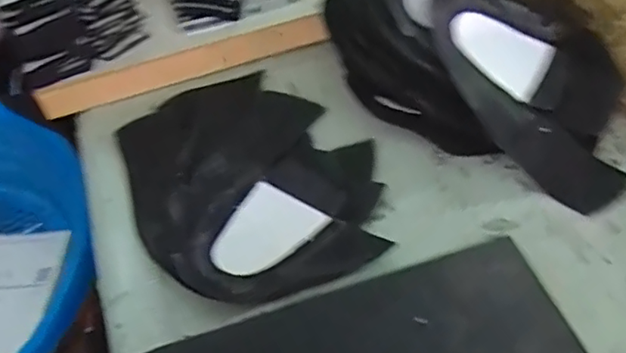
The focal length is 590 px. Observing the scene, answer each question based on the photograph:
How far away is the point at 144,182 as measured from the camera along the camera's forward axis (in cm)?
51.3

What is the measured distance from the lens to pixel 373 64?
542 mm

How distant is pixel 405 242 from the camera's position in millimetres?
476

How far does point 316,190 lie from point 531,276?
184 millimetres

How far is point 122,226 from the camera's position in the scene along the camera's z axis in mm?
502

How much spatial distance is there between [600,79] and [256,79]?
33.4 centimetres

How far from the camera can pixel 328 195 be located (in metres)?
0.503

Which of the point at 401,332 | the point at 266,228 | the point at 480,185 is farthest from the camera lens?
the point at 480,185

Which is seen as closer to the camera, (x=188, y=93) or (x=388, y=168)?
(x=388, y=168)

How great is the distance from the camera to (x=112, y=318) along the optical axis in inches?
18.17

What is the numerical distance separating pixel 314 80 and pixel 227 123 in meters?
0.110

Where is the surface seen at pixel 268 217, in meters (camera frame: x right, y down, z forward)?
(-0.036, 0.033, 0.481)

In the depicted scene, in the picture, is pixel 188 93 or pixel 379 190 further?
pixel 188 93

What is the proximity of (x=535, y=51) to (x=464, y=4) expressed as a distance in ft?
0.256

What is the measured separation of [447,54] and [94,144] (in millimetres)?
332

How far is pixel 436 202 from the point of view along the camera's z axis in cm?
50.5

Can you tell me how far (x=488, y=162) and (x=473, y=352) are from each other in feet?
0.662

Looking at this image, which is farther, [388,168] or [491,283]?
[388,168]

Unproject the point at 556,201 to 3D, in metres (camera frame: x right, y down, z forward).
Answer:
(0.212, 0.021, 0.512)

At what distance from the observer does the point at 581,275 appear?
46.2cm

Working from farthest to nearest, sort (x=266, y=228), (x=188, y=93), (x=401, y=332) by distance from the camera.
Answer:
(x=188, y=93)
(x=266, y=228)
(x=401, y=332)

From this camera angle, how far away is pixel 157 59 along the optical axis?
59.3cm

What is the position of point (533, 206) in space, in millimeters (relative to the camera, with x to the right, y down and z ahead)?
(189, 26, 507)
